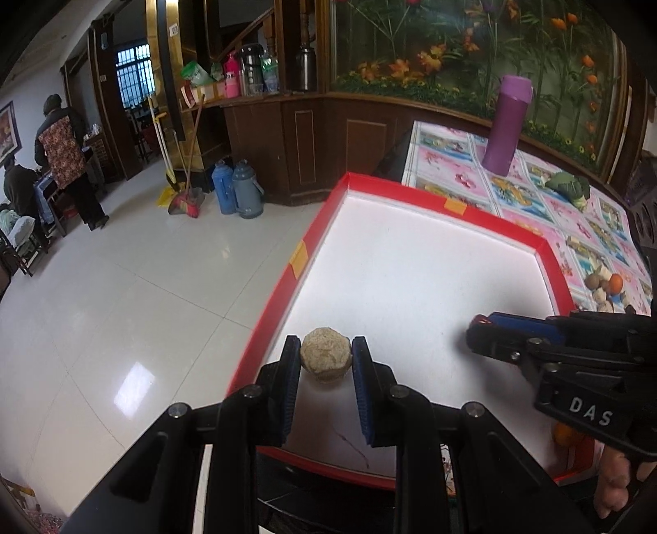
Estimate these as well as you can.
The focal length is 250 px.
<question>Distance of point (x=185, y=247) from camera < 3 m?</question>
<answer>Yep.</answer>
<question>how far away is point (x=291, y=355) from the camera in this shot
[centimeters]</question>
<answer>10 cm.</answer>
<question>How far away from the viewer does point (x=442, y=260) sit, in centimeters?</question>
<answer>22 cm.</answer>
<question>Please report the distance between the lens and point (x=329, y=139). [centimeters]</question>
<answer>135 cm.</answer>
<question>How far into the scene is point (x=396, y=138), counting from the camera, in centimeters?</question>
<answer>120 cm.</answer>
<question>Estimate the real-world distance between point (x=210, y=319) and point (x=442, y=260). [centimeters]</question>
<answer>109 cm.</answer>
